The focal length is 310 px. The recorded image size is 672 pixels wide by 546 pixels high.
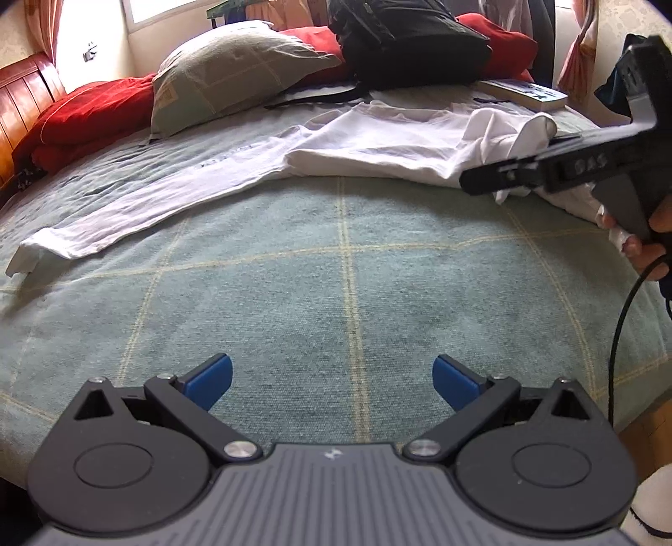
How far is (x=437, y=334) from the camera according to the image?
0.590 feet

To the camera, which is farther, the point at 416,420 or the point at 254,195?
the point at 254,195

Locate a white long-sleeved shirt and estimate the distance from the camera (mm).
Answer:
[378, 142], 363 mm

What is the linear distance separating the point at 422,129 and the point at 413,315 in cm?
31.8

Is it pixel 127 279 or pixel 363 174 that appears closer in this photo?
pixel 127 279

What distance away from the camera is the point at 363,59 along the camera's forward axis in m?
0.538

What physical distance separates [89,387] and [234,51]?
2.475 ft

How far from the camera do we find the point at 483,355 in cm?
16.7

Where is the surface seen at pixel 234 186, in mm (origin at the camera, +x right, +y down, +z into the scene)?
(-108, -106, 320)

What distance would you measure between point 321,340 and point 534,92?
0.850 metres

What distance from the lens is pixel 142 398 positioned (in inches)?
3.17

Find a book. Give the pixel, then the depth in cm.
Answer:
(525, 92), 55.4 cm

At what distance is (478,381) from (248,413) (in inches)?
4.66

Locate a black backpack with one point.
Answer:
(411,42)

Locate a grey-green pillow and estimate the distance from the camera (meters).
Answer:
(227,71), 0.543 meters

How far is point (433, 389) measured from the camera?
0.522ft

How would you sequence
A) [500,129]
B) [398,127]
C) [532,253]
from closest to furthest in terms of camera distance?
[532,253] < [500,129] < [398,127]

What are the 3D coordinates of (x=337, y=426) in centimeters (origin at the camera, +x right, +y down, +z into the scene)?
(0.2, 7.4, 15.0)

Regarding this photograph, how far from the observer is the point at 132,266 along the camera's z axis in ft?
0.814

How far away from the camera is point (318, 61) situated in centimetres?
56.3

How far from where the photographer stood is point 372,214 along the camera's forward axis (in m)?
0.264
